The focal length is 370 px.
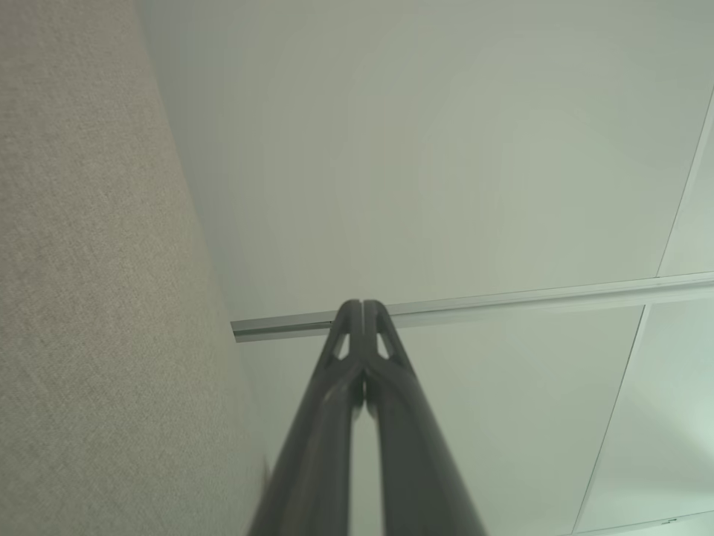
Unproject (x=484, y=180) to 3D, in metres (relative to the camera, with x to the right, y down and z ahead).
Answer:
(0.200, -0.137, 0.569)

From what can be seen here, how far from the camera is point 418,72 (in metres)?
0.502

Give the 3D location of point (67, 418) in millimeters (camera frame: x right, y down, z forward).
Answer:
(-141, 73, 180)

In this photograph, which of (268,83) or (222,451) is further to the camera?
(268,83)

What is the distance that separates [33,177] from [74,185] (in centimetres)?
2.6

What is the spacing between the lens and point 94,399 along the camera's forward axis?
0.198 meters

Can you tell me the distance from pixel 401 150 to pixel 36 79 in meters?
0.445

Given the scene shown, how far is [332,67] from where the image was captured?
0.506 metres

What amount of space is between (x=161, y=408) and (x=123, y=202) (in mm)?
142

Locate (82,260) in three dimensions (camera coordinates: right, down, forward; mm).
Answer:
(-146, -4, 197)

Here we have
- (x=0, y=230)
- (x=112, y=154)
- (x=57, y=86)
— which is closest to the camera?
(x=0, y=230)

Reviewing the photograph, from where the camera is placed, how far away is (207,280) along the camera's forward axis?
36.3cm

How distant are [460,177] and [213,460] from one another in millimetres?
485

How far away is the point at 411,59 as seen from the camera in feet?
1.621

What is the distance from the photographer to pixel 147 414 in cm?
24.3

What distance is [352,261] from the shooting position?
0.627 meters

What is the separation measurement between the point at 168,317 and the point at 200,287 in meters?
0.064

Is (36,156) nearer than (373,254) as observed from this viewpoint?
Yes

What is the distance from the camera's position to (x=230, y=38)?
0.495m

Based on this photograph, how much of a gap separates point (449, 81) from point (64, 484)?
56.2 centimetres

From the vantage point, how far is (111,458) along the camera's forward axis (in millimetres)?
207

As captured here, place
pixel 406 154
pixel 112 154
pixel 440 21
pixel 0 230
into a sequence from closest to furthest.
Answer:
pixel 0 230 < pixel 112 154 < pixel 440 21 < pixel 406 154

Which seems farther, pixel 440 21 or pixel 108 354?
pixel 440 21
